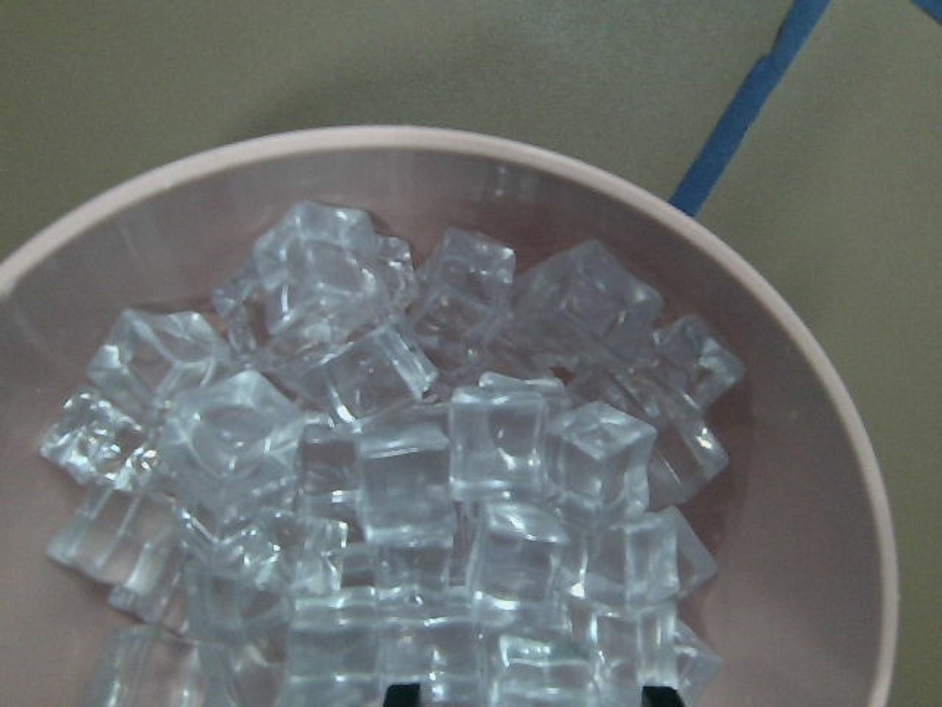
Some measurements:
> If a spotlight crossed the photo starting at the right edge, would it light the ice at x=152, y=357 after or before lighting the centre?
After
> Suppose two grippers wait at opposite side edges of the image. Which one, right or left, has the longer reach to the ice?
Right
